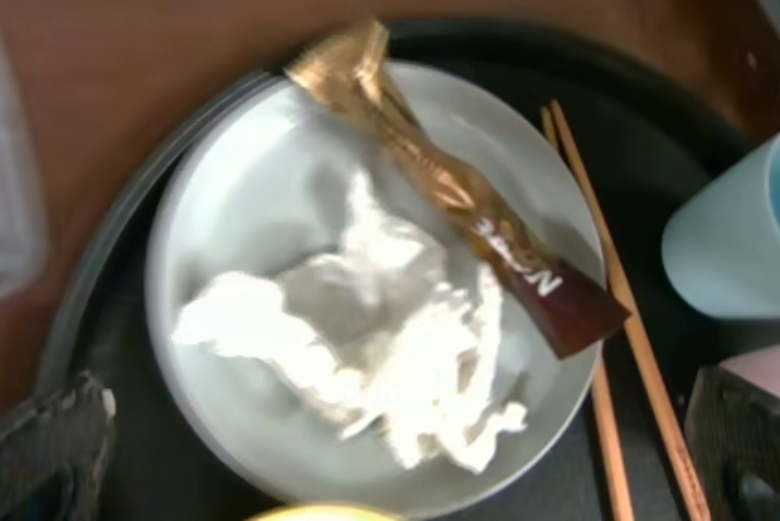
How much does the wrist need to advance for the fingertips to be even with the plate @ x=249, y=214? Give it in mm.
158mm.
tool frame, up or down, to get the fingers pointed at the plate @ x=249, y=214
Down.
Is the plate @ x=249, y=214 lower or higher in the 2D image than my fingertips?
Higher.
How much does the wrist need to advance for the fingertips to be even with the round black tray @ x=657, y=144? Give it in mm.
227mm.
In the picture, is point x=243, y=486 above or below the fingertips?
Below.
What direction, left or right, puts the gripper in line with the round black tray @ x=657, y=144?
Right.
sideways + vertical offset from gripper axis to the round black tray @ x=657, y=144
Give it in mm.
Right by 136mm and down by 45mm.
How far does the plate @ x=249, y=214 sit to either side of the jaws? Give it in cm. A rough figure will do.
Left by 7cm.
